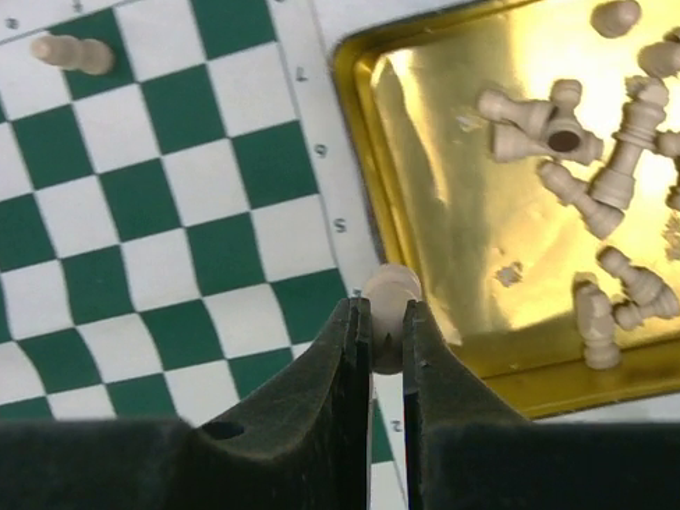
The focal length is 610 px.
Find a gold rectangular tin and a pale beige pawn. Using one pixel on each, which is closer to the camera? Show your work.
Gold rectangular tin: pixel (471, 220), depth ≈ 28.9 cm
Pale beige pawn: pixel (62, 50), depth ≈ 26.1 cm
Comparison: 26.1 < 28.9
Closer to the camera: pale beige pawn
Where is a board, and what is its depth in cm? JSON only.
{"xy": [94, 232], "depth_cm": 31.3}
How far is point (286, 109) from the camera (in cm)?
28.9
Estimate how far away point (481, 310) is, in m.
0.297
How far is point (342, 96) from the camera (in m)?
0.235
